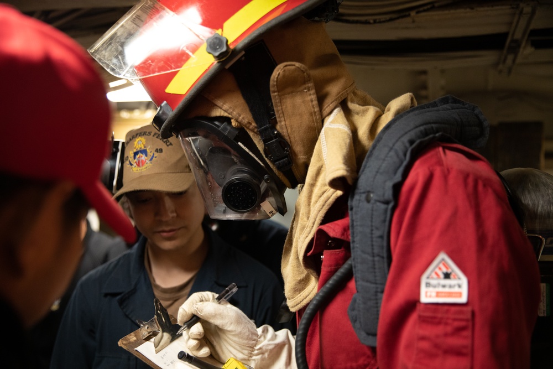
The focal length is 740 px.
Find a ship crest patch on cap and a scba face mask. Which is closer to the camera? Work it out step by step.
Ship crest patch on cap: pixel (140, 156), depth ≈ 144.6 cm
Scba face mask: pixel (230, 171), depth ≈ 111.5 cm
Depths: 111.5 < 144.6
Closer: scba face mask
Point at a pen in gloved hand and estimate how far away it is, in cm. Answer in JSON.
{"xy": [217, 300], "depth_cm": 123.9}
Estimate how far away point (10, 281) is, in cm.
76.3
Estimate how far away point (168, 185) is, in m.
1.397
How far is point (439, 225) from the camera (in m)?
0.885
